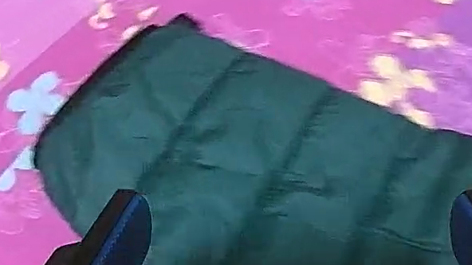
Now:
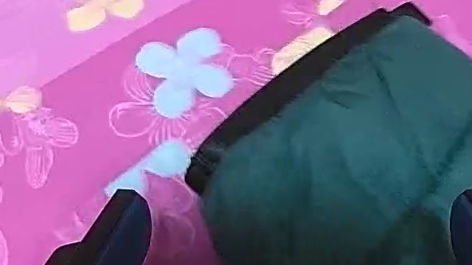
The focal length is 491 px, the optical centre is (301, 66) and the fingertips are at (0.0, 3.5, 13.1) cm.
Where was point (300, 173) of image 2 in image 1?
[89, 147]
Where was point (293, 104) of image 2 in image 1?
[79, 103]
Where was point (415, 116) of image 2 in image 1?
[166, 91]
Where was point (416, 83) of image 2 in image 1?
[168, 69]
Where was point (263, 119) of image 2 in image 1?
[65, 117]
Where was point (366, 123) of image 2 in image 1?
[130, 103]
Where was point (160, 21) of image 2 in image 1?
[20, 75]
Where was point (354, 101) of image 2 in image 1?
[121, 91]
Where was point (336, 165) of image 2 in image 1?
[111, 135]
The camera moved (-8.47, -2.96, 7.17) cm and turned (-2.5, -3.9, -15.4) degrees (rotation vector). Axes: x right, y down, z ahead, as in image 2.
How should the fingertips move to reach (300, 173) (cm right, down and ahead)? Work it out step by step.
Match in image 1: (89, 147)
Lens distortion: too large to triangulate
Depth ≈ 13.7 cm
Right of the camera = (x - centre x) * depth / focal length = (300 - 301) * 13.7 / 491 = 0.0 cm
Down from the camera = (y - centre y) * depth / focal length = (173 - 66) * 13.7 / 491 = 3.0 cm
From the fingertips = (right, down, depth) - fingertips = (0.0, 3.0, 13.7) - (0.0, 3.5, 13.1) = (0.0, -0.5, 0.6) cm
Would closing now pinch that exact spot? maybe
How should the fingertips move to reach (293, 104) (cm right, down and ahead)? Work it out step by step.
Match in image 1: (79, 103)
Lens distortion: too large to triangulate
Depth ≈ 14.9 cm
Right of the camera = (x - centre x) * depth / focal length = (293 - 301) * 14.9 / 491 = -0.2 cm
Down from the camera = (y - centre y) * depth / focal length = (104 - 66) * 14.9 / 491 = 1.2 cm
From the fingertips = (right, down, depth) - fingertips = (-0.2, 1.2, 14.9) - (0.0, 3.5, 13.1) = (-0.2, -2.3, 1.8) cm
Would closing now pinch that exact spot? no
